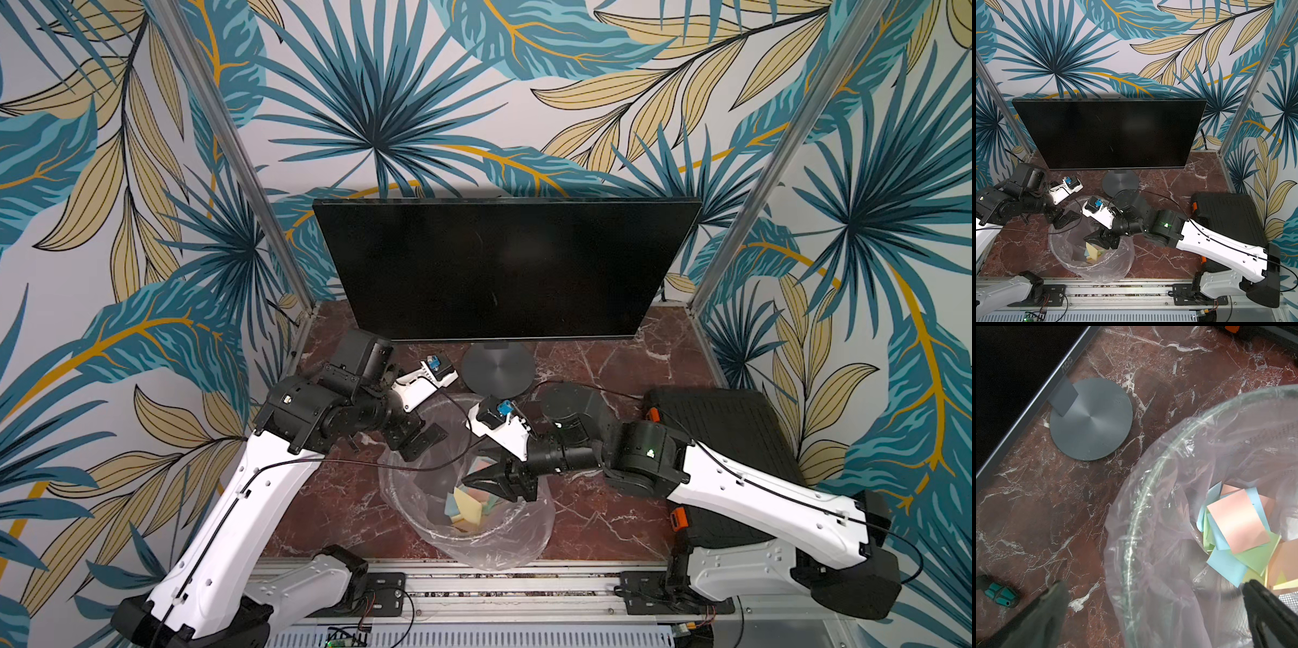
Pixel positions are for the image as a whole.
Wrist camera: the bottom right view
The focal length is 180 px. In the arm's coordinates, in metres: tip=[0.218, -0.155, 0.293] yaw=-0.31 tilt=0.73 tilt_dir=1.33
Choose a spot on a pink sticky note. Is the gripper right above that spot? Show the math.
Pink sticky note: at (1237, 523)
Going straight down, the gripper lands at: (1163, 547)
Error right in the picture ≈ 0.107 m
Error up in the picture ≈ 0.039 m
Picture right, in the arm's axes = (cos(yaw), sin(yaw)) = (cos(-0.31), sin(-0.31)) = (0.952, -0.305)
Picture up, in the arm's axes = (-sin(yaw), cos(yaw)) = (0.305, 0.952)
Move = error right × picture right + error up × picture up = 0.107 × (0.952, -0.305) + 0.039 × (0.305, 0.952) = (0.114, 0.004) m
New position = tip + move = (0.218, -0.155) + (0.114, 0.004) = (0.332, -0.151) m
Distance to move = √(0.114² + 0.004²) = 0.114 m
Lined up (within 0.02 m)? 0.114 ≥ 0.02, so no
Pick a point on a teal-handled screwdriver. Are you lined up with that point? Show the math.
Teal-handled screwdriver: at (994, 592)
Going straight down, the gripper lands at: (1163, 547)
Error right in the picture ≈ -0.323 m
Error up in the picture ≈ -0.077 m
Picture right, in the arm's axes = (cos(yaw), sin(yaw)) = (cos(-0.31), sin(-0.31)) = (0.952, -0.305)
Picture up, in the arm's axes = (-sin(yaw), cos(yaw)) = (0.305, 0.952)
Move = error right × picture right + error up × picture up = -0.323 × (0.952, -0.305) + (-0.077) × (0.305, 0.952) = (-0.331, 0.025) m
New position = tip + move = (0.218, -0.155) + (-0.331, 0.025) = (-0.113, -0.130) m
Distance to move = √((-0.331)² + 0.025²) = 0.332 m
Lined up (within 0.02 m)? 0.332 ≥ 0.02, so no
